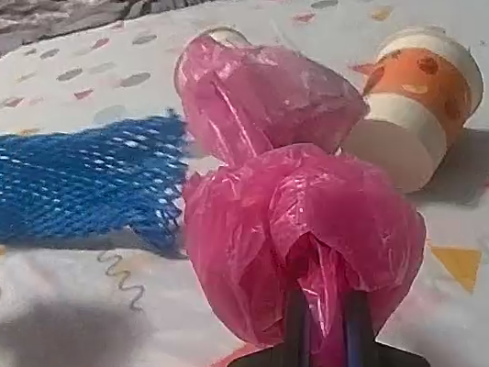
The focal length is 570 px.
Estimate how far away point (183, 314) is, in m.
0.265
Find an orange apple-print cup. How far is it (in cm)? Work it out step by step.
Pixel: (422, 92)
Opposite edges: (369, 76), (458, 135)
Size in the image = sqrt((458 - 369)^2 + (135 - 76)^2) = 107 px
True size: about 6.1 cm
Distance from the camera = focal length * true size / size in the image = 570 * 6.1 / 107 = 32.5 cm
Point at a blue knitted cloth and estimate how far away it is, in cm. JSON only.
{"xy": [71, 187], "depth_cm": 30.3}
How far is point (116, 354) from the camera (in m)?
0.247
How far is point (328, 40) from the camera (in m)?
0.544
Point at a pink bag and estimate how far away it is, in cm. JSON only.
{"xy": [290, 212], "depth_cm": 13.0}
